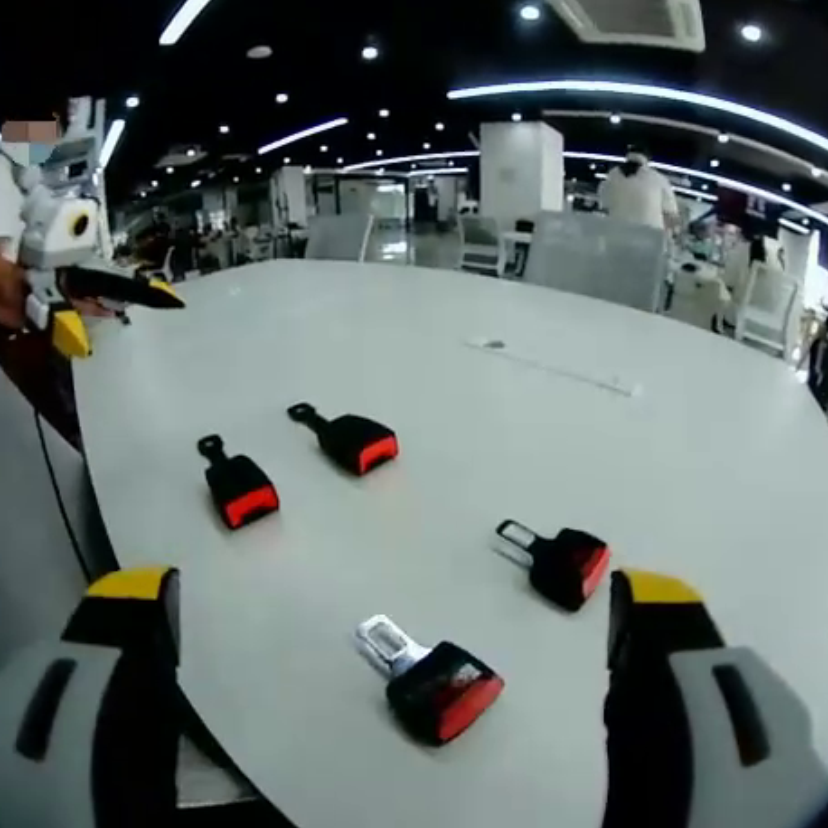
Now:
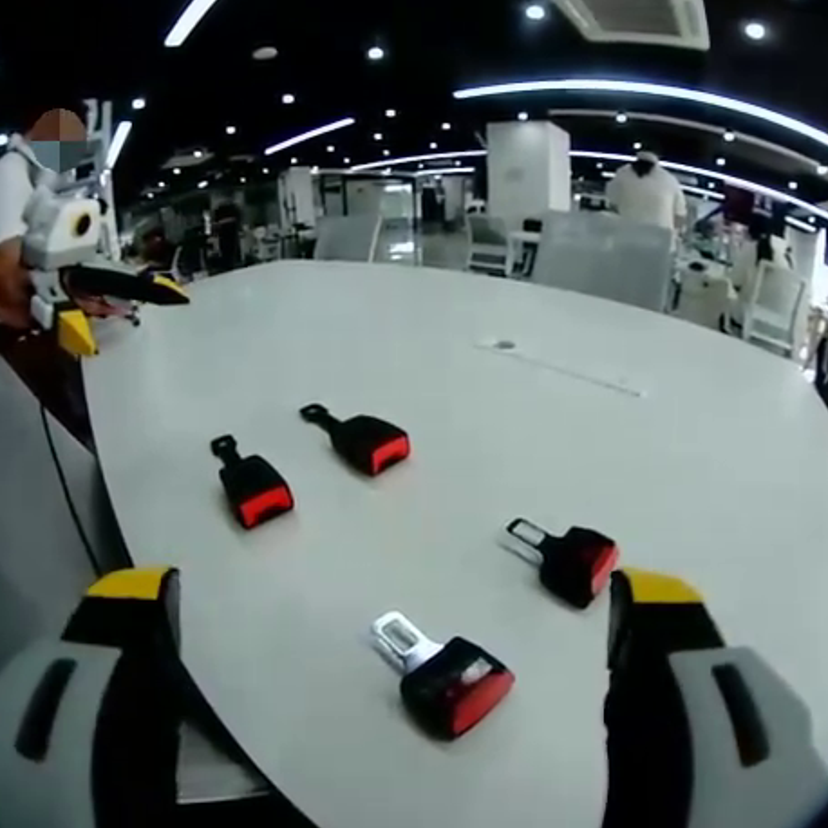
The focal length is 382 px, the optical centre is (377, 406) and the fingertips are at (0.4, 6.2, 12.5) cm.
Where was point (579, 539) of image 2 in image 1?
[570, 541]
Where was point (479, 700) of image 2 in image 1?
[468, 706]
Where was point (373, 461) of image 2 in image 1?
[360, 461]
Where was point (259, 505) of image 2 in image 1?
[244, 505]
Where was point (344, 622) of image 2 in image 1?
[332, 625]
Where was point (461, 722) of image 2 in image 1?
[449, 728]
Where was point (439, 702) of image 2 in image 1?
[426, 707]
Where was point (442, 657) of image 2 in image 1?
[429, 661]
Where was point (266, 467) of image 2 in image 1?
[252, 467]
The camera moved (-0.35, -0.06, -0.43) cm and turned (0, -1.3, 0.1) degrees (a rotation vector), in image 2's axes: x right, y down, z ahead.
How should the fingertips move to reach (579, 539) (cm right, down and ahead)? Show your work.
Same point in image 1: (570, 541)
Lens distortion: too large to triangulate
Depth by eye ~ 22.8 cm
Right of the camera ~ 14.1 cm
Down from the camera ~ 9.3 cm
From the fingertips = (right, down, depth) - fingertips = (14.1, 9.3, 22.8) - (0.4, 6.2, 12.5) = (13.7, 3.1, 10.3) cm
Between the fingers? no
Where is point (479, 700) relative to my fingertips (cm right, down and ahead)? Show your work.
Same point in image 1: (468, 706)
Lens distortion: too large to triangulate
Depth by eye ~ 14.5 cm
Right of the camera ~ 5.2 cm
Down from the camera ~ 14.8 cm
From the fingertips = (right, down, depth) - fingertips = (5.2, 14.8, 14.5) - (0.4, 6.2, 12.5) = (4.8, 8.6, 2.0) cm
Between the fingers? no
